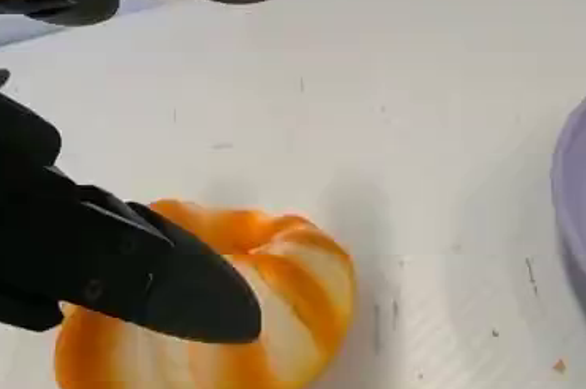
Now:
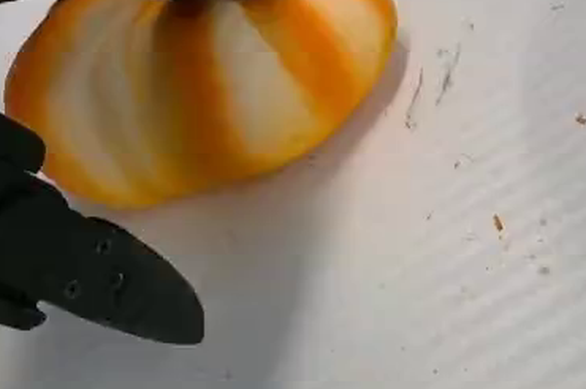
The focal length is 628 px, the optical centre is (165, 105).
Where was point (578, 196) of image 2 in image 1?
out of view
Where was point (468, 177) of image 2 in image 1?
[431, 386]
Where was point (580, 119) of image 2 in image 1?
[494, 333]
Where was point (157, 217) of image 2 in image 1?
out of view
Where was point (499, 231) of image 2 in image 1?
out of view
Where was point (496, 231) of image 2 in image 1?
out of view
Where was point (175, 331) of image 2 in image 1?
on the gripper
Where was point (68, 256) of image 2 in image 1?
on the gripper
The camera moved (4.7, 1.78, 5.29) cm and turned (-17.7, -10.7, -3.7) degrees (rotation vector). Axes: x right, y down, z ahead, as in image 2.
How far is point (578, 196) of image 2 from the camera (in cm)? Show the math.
In image 1: out of view, so can't triangulate
Depth ≈ 12.6 cm
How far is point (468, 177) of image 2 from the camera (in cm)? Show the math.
In image 1: (431, 386)
Lens distortion: too large to triangulate
Depth ≈ 14.0 cm
